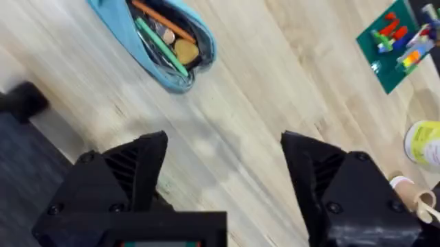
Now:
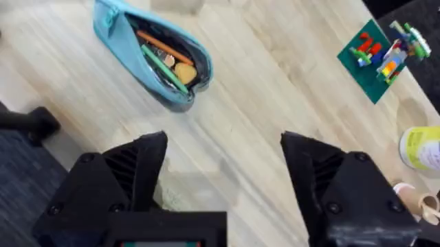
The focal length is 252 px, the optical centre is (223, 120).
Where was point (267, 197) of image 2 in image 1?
[263, 184]
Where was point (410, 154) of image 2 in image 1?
[415, 149]
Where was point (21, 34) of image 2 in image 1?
out of view
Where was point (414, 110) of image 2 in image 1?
[428, 103]
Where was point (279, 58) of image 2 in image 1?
[291, 38]
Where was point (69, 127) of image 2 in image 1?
[58, 105]
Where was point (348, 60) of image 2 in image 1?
[368, 44]
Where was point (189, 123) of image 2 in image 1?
[187, 106]
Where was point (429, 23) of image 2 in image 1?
out of view
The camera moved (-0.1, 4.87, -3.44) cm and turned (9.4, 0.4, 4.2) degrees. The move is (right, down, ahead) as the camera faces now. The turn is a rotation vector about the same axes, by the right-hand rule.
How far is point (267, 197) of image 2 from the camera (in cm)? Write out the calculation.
In image 1: (263, 184)
Lens distortion: small
With the camera's turn undone = (263, 184) rotated by (-9.4, -0.4, -4.2) degrees = (270, 227)
Parallax in y = 227 − 197 = 30 px
Pixels from centre = 227 − 120 = 107 px
Depth = (focal length × move down − pixels from centre × move ahead) ÷ parallax = (252 × 4.87 − 107 × (-3.44)) ÷ 30 = (1227.24 − (-368.08)) ÷ 30 = 1595.32 ÷ 30 = 53.2 cm
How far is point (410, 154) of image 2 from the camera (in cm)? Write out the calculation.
In image 1: (415, 149)
Lens distortion: small
With the camera's turn undone = (415, 149) rotated by (-9.4, -0.4, -4.2) degrees = (421, 177)
Parallax in y = 177 − 154 = 23 px
Pixels from centre = 177 − 120 = 57 px
Depth = (focal length × move down − pixels from centre × move ahead) ÷ parallax = (252 × 4.87 − 57 × (-3.44)) ÷ 23 = (1227.24 − (-196.08)) ÷ 23 = 1423.32 ÷ 23 = 61.9 cm
